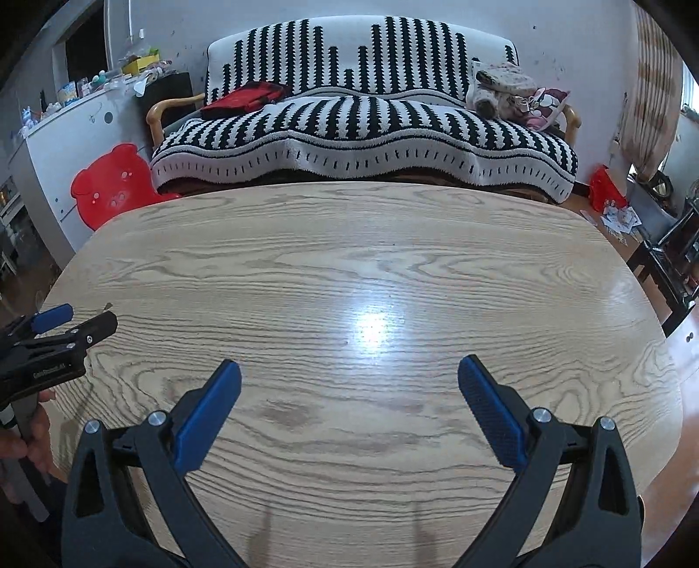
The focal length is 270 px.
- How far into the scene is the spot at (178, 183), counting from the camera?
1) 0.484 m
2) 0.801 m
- 2
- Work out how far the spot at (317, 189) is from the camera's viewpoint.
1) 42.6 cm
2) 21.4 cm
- 1
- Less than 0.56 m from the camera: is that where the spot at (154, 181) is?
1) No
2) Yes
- 1
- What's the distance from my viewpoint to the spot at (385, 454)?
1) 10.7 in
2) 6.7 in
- 2
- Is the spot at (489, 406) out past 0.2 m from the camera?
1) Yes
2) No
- 2
